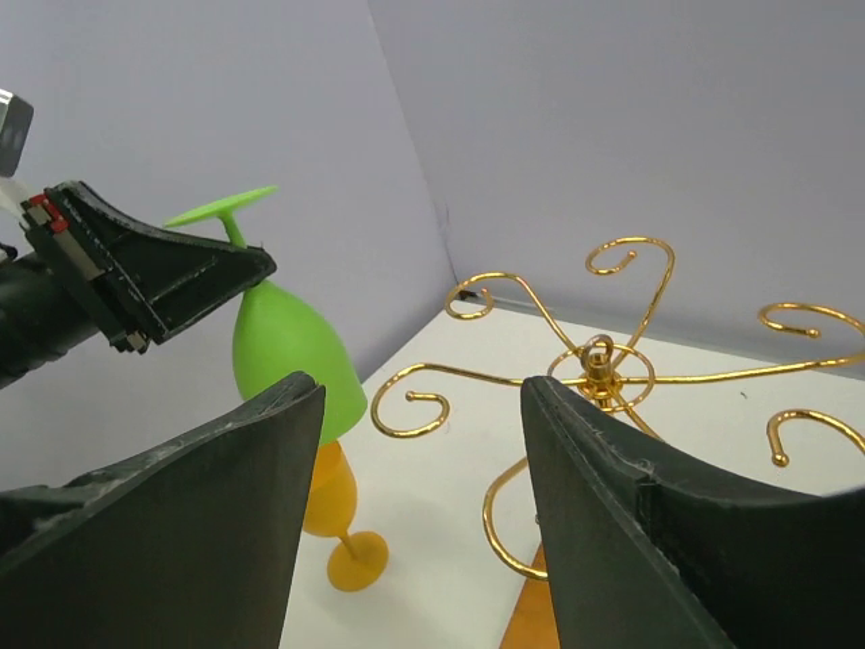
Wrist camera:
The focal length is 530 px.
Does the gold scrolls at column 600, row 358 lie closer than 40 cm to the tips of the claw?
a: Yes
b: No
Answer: a
